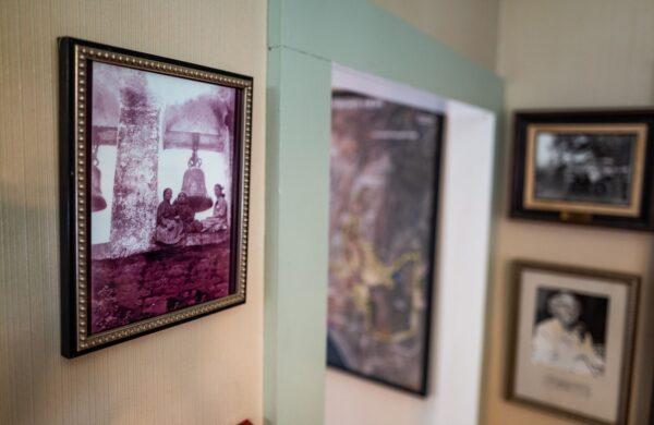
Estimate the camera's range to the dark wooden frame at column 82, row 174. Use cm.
69.3 centimeters

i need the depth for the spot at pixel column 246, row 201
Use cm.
89.4 centimeters

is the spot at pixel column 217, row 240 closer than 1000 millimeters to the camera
yes

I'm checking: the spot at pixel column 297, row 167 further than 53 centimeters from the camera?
yes

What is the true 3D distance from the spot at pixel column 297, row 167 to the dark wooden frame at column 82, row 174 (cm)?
33.6 centimeters

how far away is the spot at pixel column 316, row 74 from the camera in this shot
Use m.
0.982 meters

